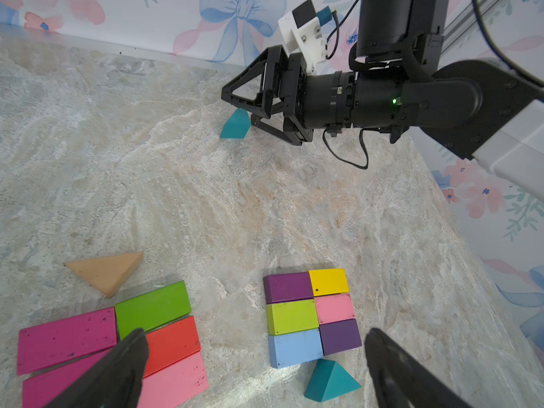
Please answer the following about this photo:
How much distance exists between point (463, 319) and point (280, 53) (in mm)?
509

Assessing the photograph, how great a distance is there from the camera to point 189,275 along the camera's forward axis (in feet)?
0.778

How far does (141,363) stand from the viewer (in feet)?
0.279

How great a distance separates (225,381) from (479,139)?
0.301 m

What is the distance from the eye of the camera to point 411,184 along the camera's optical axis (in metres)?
0.528

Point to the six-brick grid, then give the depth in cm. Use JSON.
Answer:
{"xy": [310, 314], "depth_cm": 27.1}

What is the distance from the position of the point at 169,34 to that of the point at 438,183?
688 mm

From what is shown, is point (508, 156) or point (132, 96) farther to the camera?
point (132, 96)

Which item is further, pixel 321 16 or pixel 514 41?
pixel 514 41

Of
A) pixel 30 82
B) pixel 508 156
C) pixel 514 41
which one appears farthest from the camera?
pixel 514 41

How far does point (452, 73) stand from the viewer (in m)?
0.196

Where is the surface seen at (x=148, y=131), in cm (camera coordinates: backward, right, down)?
(-28.1, -15.7, -8.6)

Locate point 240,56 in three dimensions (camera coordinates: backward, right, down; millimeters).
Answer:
(-424, -61, -256)

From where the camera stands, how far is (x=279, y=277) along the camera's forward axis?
271 millimetres

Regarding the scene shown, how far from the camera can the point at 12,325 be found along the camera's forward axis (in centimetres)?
16.2

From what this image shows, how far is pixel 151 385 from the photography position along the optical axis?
17.7 cm

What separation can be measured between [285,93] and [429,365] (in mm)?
408

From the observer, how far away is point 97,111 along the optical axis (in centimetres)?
26.0
